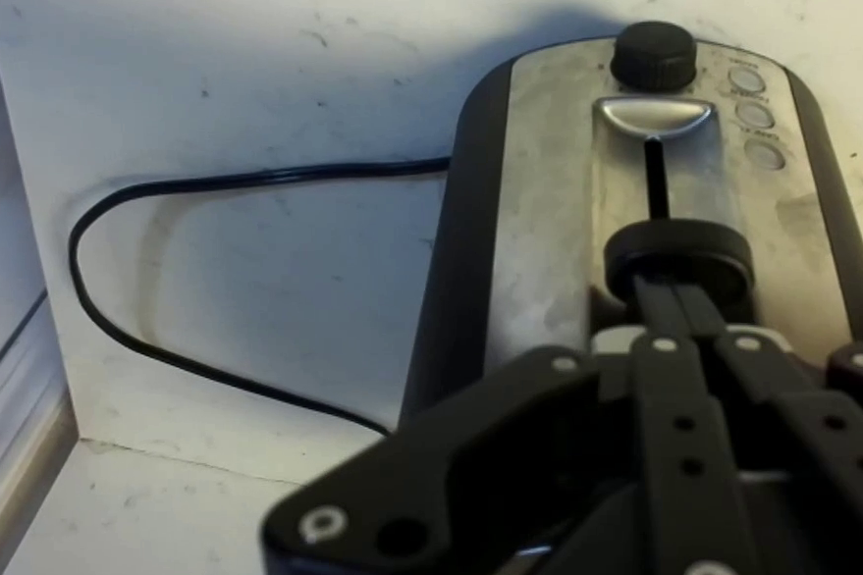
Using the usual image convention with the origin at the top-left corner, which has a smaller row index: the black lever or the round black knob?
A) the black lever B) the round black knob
B
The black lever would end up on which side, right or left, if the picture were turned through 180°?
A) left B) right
A
